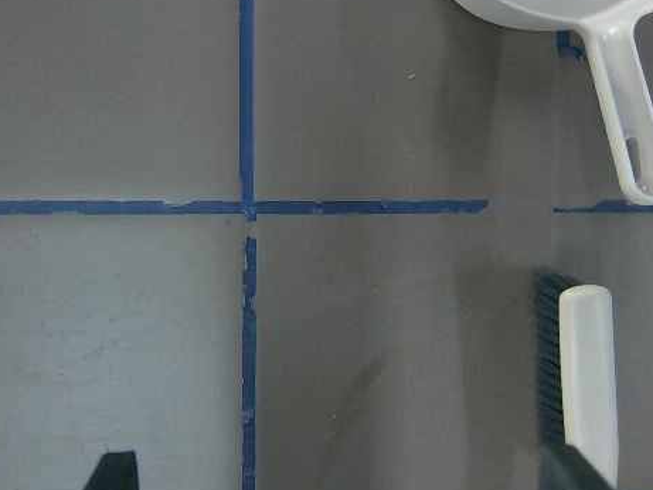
Camera distance of point column 51, row 157? Tell me briefly. Relative to the camera, point column 51, row 157 sits at a depth of 463 mm.
Could you estimate how far point column 456, row 489 is from the camera? Tell me briefly. Point column 456, row 489 has a depth from the camera of 526 mm.
Could you estimate how far point column 390, row 489 is from the camera? Tell me briefly. Point column 390, row 489 appears at a camera distance of 517 mm.
